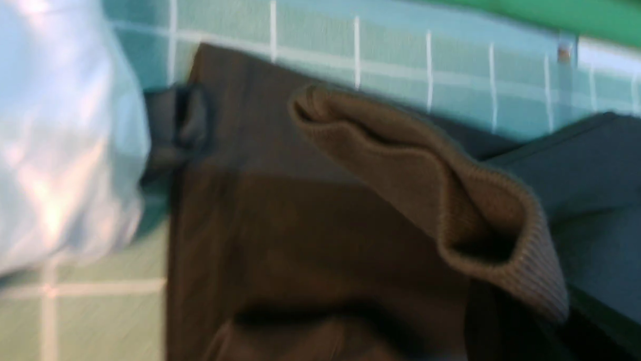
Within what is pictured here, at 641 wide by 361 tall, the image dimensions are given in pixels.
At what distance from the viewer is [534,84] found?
0.997 feet

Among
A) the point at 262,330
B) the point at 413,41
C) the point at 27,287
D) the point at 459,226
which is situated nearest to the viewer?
the point at 459,226

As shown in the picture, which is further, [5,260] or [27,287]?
[27,287]

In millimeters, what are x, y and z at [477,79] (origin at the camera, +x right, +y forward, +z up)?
(94, 284, 60)

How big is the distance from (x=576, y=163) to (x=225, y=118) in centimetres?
22.7

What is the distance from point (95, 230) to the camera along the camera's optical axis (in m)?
0.172

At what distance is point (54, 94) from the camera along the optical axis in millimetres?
155

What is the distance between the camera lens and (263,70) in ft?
0.745

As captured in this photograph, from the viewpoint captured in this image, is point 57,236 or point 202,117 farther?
point 202,117

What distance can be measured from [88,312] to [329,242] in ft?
0.364

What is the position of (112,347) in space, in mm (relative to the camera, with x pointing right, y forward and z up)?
(-85, 197, -69)

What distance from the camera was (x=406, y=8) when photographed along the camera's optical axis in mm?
267

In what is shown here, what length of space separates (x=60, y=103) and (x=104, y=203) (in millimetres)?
37

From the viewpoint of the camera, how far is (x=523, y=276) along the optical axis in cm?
8.0

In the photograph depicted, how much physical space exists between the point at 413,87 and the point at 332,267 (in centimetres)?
10.9

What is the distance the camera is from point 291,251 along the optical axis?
23.1cm

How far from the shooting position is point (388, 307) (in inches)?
9.72
